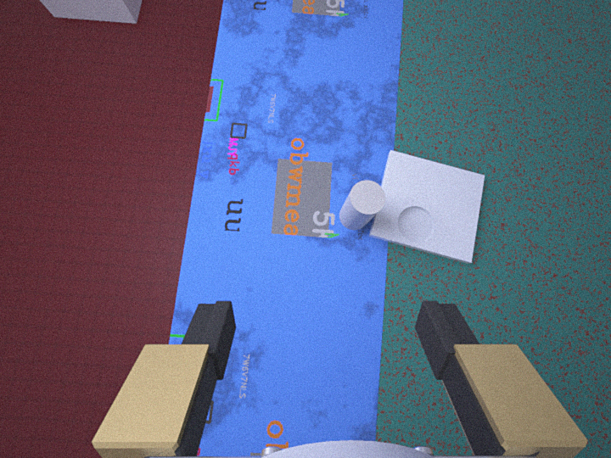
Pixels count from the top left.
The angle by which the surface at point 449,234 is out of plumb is 90 deg.
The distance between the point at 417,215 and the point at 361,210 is 4.0 inches.
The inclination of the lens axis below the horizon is 78 deg.
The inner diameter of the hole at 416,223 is 1.6 inches.
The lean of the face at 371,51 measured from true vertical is 90 deg.
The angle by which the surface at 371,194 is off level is 0 deg.
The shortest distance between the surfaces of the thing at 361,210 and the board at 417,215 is 0.2 inches.
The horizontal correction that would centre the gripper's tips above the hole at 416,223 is 5.7 inches.
